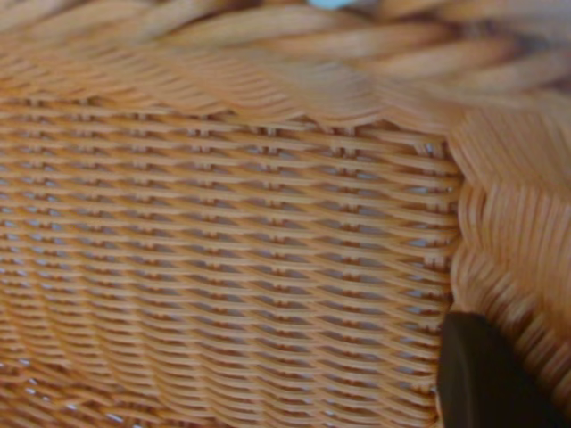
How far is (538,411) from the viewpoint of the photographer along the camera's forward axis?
0.087m

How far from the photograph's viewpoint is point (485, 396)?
9.1 cm

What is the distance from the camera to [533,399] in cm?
9.1
